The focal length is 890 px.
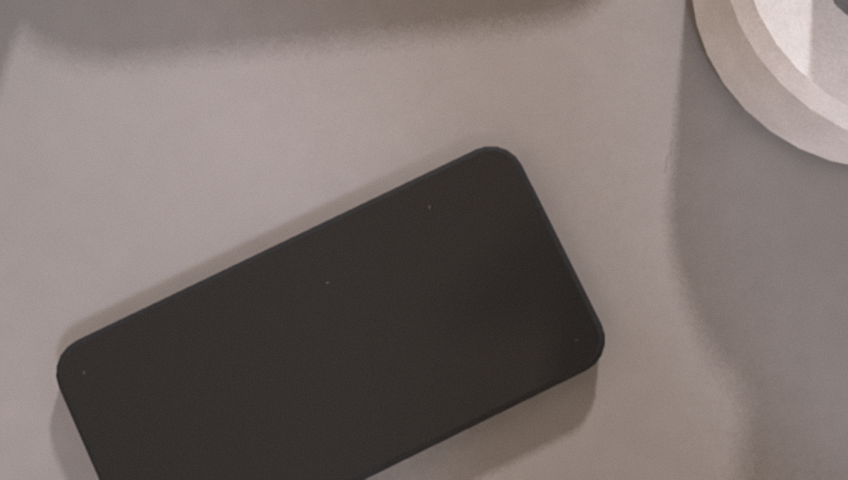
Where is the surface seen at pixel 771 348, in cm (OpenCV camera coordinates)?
(10.1, 3.2, 25.8)

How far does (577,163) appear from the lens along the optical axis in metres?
0.26

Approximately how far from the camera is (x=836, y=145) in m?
0.25

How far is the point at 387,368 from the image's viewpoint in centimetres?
25.0

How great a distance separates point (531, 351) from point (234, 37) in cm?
12.9

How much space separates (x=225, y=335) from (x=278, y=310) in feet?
0.05

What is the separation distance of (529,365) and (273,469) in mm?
77

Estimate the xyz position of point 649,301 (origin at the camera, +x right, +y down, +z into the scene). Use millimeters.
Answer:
(66, 18, 260)

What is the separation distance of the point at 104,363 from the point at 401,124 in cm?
11.0

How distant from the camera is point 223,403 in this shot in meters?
0.25

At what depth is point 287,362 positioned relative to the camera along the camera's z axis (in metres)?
0.25

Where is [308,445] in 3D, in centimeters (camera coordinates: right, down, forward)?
(-3.2, 5.8, 24.8)

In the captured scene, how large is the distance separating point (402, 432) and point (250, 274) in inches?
2.45

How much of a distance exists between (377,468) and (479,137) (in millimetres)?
101

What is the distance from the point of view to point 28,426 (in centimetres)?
25.7

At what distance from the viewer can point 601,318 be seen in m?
0.26

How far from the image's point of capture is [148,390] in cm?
25.0

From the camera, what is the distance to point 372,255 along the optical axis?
0.831 feet
